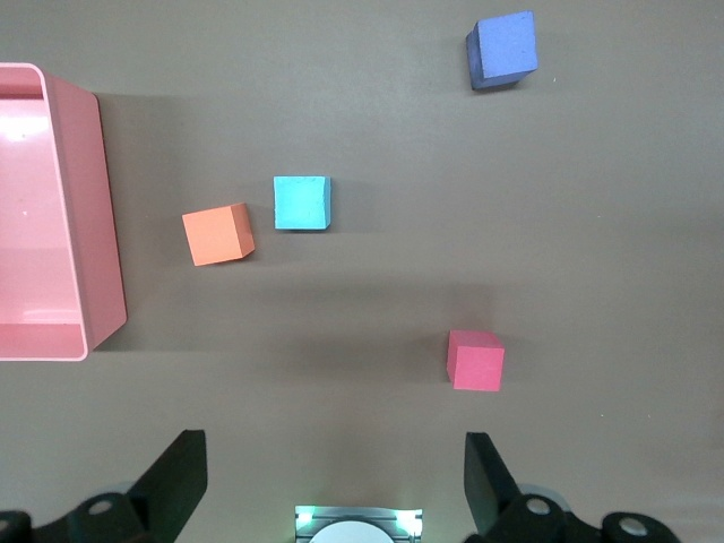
[request] Fingertips: closer than 0.7 m to the small sky-blue matte cube seen at (302, 198)? Reply YES or NO.
[reply] YES
[request] How far must I push the gripper forward so the fingertips line up with the pink cube seen at (476, 353)?
[reply] ~0.376 m
[request] The pink cube seen at (476, 353) is to the right of the end effector, true? Reply YES or NO.
[reply] YES
